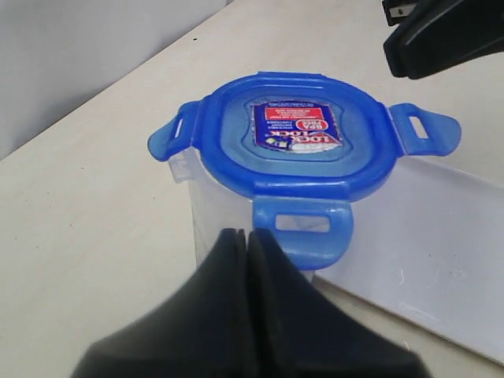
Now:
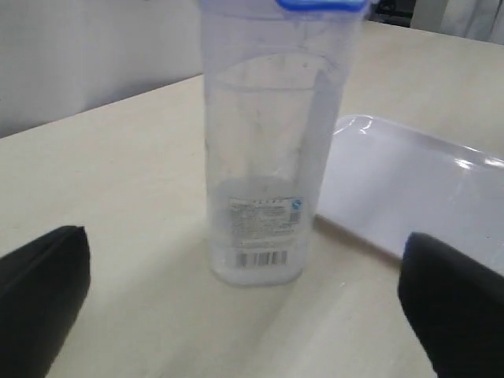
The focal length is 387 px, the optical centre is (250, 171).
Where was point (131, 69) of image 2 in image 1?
[64, 97]
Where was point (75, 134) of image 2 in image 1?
[32, 203]
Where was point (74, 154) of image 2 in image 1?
[41, 235]
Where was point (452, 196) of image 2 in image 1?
[406, 219]
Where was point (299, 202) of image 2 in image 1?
hidden
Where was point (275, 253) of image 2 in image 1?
hidden
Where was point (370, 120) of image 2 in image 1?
hidden
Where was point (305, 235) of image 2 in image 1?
hidden
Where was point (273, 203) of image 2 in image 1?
hidden
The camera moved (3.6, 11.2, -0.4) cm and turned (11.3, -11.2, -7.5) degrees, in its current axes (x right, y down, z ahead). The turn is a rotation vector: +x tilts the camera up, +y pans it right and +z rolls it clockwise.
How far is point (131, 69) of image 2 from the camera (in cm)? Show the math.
Match in image 1: (64, 97)
Lens distortion: small
Corrected for the turn = (64, 97) rotated by (-11.3, 11.2, 7.5) degrees = (158, 160)
Disparity in y = 160 − 69 = 91 px
Pixels from centre = 160 − 171 = -11 px
Depth = (focal length × move down − pixels from centre × move ahead) ÷ disparity = (387 × 11.2 − (-11) × (-0.4)) ÷ 91 = (4334.4 − 4.4) ÷ 91 = 4330 ÷ 91 = 47.6 cm
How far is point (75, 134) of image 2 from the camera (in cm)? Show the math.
Match in image 1: (32, 203)
Lens distortion: small
Corrected for the turn = (32, 203) rotated by (-11.3, 11.2, 7.5) degrees = (111, 253)
Disparity in y = 253 − 134 = 119 px
Pixels from centre = 253 − 171 = 82 px
Depth = (focal length × move down − pixels from centre × move ahead) ÷ disparity = (387 × 11.2 − 82 × (-0.4)) ÷ 119 = (4334.4 − (-32.8)) ÷ 119 = 4367.2 ÷ 119 = 36.7 cm
